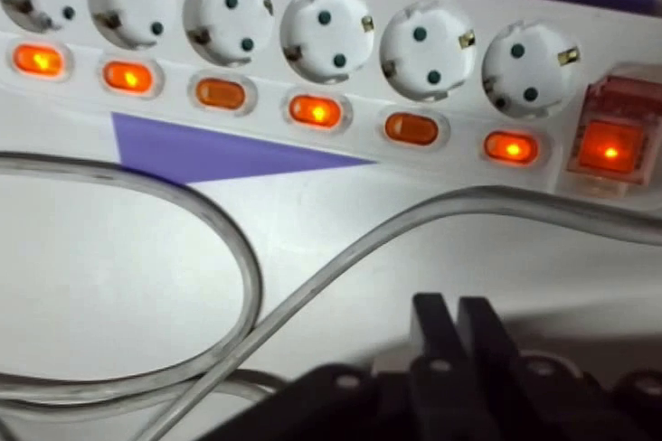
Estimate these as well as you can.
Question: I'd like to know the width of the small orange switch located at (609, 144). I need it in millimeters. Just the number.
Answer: 24

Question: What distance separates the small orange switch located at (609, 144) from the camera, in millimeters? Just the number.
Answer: 271

